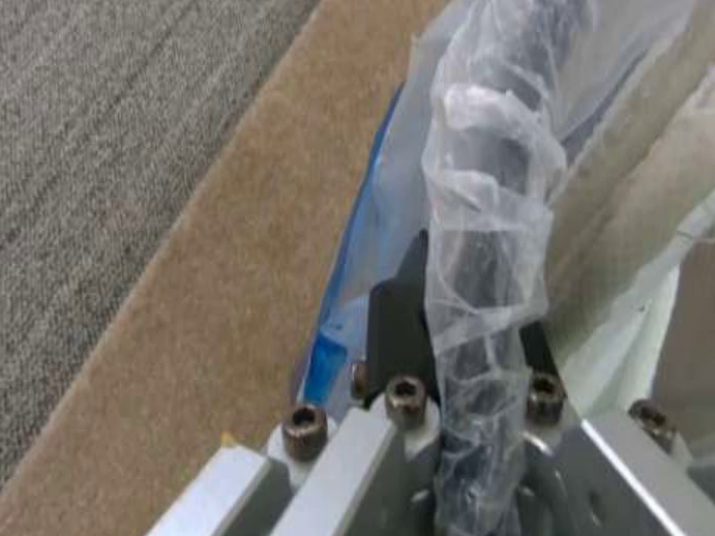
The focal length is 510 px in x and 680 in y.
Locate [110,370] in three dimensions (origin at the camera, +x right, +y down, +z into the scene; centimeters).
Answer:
(-17.6, 5.6, 37.2)

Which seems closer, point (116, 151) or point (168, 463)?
point (168, 463)

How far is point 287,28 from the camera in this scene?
19.81 inches

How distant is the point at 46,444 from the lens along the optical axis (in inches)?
13.79

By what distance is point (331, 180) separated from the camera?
1.469ft

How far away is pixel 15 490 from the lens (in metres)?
0.34

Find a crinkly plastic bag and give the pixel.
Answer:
(493, 158)

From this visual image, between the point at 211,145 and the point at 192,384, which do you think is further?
the point at 211,145

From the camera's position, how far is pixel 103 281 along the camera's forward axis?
0.40 m

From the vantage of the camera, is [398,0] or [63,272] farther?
[398,0]

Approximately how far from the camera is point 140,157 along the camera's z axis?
43.6 cm

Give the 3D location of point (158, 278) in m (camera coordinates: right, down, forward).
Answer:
(-0.152, 0.007, 0.399)

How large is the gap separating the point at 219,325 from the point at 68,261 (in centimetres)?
12.0

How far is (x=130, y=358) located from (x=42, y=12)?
27.2cm

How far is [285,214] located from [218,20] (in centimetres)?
17.5

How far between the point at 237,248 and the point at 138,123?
0.13 meters

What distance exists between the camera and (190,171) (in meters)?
0.44

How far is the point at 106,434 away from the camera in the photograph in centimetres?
35.8
